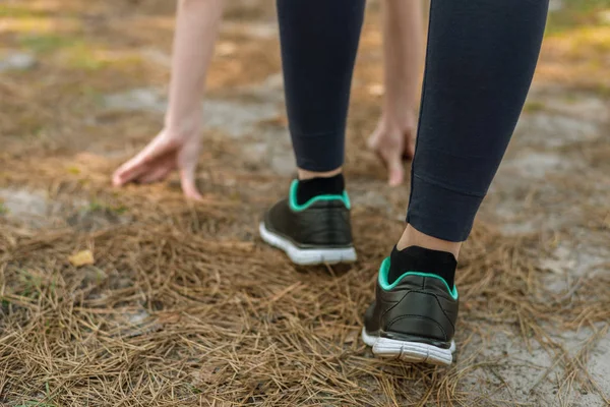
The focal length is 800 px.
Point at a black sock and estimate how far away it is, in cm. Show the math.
Position in the image: (422, 264)
Opposite edges: (389, 260), (456, 266)
Apparent span = sqrt((456 - 389)^2 + (266 - 260)^2) = 67 px
Actual span ≈ 6.9 cm
Distance = focal length * actual span / apparent span = 800 * 6.9 / 67 = 82.4 cm
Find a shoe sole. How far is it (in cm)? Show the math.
Position in the image: (307, 252)
Opposite edges: (260, 236), (355, 260)
Apparent span = sqrt((355 - 260)^2 + (260 - 236)^2) = 98 px
Actual span ≈ 11.9 cm
Distance = focal length * actual span / apparent span = 800 * 11.9 / 98 = 97.1 cm
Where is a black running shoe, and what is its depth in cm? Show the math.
Position in the image: (412, 317)
Opposite edges: (377, 283), (451, 357)
Apparent span = sqrt((451 - 377)^2 + (357 - 283)^2) = 105 px
Actual span ≈ 10.6 cm
Distance = focal length * actual span / apparent span = 800 * 10.6 / 105 = 80.8 cm
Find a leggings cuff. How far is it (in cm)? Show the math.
Position in the image: (441, 211)
Opposite edges: (411, 198), (472, 222)
Apparent span = sqrt((472 - 411)^2 + (222 - 198)^2) = 66 px
Actual span ≈ 6.4 cm
Distance = focal length * actual span / apparent span = 800 * 6.4 / 66 = 77.6 cm
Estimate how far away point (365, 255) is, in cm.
104.2
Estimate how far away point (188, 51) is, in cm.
113.1
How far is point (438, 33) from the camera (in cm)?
74.3
